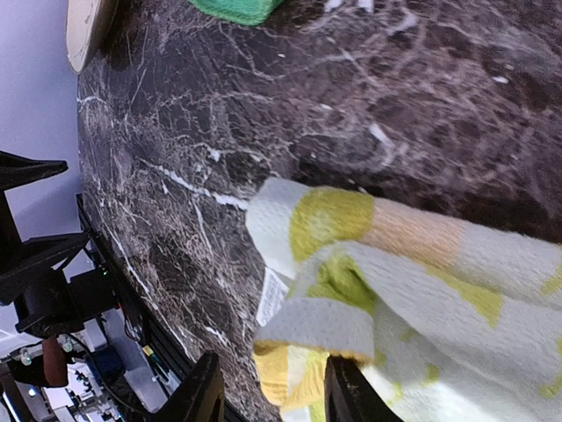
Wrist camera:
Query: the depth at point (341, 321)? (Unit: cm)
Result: 8.1 cm
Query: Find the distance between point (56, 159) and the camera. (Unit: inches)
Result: 16.9 in
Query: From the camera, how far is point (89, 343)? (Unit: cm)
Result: 59.9 cm
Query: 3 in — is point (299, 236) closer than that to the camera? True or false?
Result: False
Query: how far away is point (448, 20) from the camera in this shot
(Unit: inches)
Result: 2.7 in
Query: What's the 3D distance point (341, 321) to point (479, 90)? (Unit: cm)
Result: 8.0 cm
